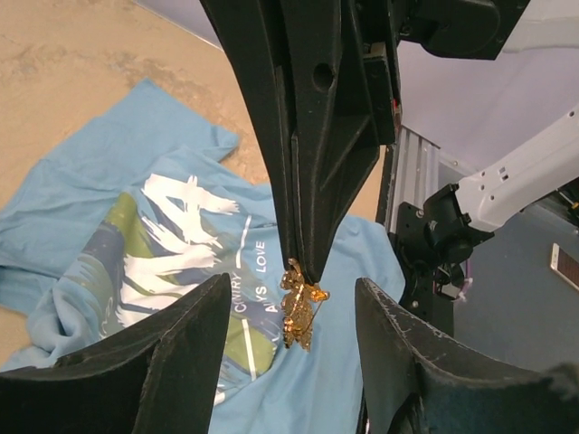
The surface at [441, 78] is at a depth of 68 centimetres.
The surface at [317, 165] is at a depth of 15 centimetres.
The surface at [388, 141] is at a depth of 19 centimetres.
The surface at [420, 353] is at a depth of 7 centimetres.
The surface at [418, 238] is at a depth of 57 centimetres.
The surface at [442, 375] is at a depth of 6 centimetres.
